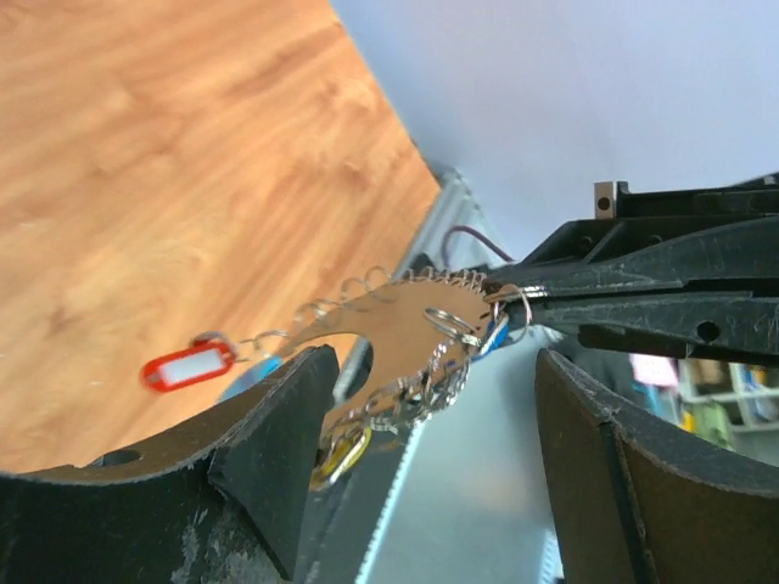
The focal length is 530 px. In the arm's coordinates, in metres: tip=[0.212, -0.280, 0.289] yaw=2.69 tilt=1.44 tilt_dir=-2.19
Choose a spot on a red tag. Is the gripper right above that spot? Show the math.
Red tag: pixel (179, 370)
Where the gripper would land: (383, 370)
Error right in the picture ≈ 0.061 m (as if seen from straight overhead; perspective puts the point's pixel left of the landing spot)
Error up in the picture ≈ 0.069 m
Picture right, in the arm's axes = (cos(yaw), sin(yaw)) = (cos(2.69), sin(2.69)) = (-0.900, 0.436)
Picture up, in the arm's axes = (-sin(yaw), cos(yaw)) = (-0.436, -0.900)
Move = error right · picture right + error up · picture up = 0.061 · (-0.900, 0.436) + 0.069 · (-0.436, -0.900) = (-0.085, -0.036) m
New position = tip + move = (0.212, -0.280) + (-0.085, -0.036) = (0.127, -0.316) m
Length of the move = √((-0.085)² + (-0.036)²) = 0.092 m
Lined up (within 0.02 m)? 0.092 ≥ 0.02, so no
